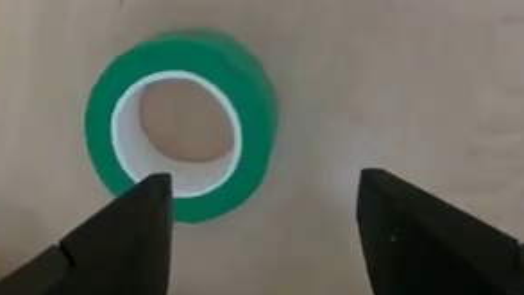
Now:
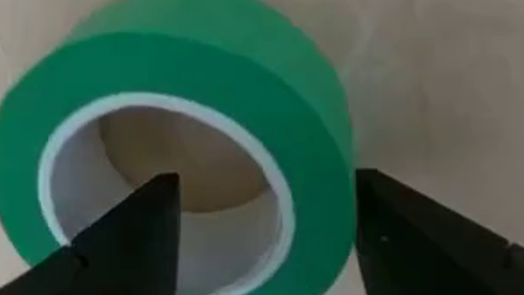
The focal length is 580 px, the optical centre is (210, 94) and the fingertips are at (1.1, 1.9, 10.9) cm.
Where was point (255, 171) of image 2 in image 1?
[229, 132]
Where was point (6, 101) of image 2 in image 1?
[116, 60]
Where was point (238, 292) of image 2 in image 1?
[194, 193]
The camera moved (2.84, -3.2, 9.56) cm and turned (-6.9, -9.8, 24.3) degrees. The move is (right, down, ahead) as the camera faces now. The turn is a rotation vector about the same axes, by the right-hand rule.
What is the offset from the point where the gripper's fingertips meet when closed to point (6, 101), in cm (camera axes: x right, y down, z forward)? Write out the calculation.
Match in image 1: (116, 60)
Lens distortion: small
Corrected for the turn = (116, 60) rotated by (6.9, 9.8, -24.3) degrees = (193, 13)
Disparity in x = 193 - 6 = 187 px
Pixels from centre = 193 - 210 = -17 px
Depth = (focal length * move right - pixels from centre * move ahead) / disparity = (580 * 2.84 - (-17) * 9.56) / 187 = (1647.2 - (-162.52)) / 187 = 1809.72 / 187 = 9.7 cm
Right of the camera = (x - centre x) * depth / focal length = (6 - 210) * 9.7 / 580 = -3.4 cm
Down from the camera = (y - centre y) * depth / focal length = (101 - 94) * 9.7 / 580 = 0.1 cm
Offset = (right, down, depth) - fingertips = (-3.4, 0.1, 9.7) - (1.1, 1.9, 10.9) = (-4.5, -1.8, -1.2) cm
Is that point where the fingertips would close? no
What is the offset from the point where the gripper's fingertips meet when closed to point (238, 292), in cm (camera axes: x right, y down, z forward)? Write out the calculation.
Match in image 1: (194, 193)
Lens distortion: small
Corrected for the turn = (194, 193) rotated by (6.9, 9.8, -24.3) degrees = (318, 102)
Disparity in y = 102 - 292 = -190 px
Pixels from centre = 102 - 94 = 8 px
Depth = (focal length * move down - pixels from centre * move ahead) / disparity = (580 * (-3.2) - 8 * 9.56) / (-190) = (-1856 - 76.48) / (-190) = -1932.48 / (-190) = 10.2 cm
Right of the camera = (x - centre x) * depth / focal length = (238 - 210) * 10.2 / 580 = 0.5 cm
Down from the camera = (y - centre y) * depth / focal length = (292 - 94) * 10.2 / 580 = 3.5 cm
Offset = (right, down, depth) - fingertips = (0.5, 3.5, 10.2) - (1.1, 1.9, 10.9) = (-0.6, 1.6, -0.7) cm
Is that point where the fingertips would close? maybe
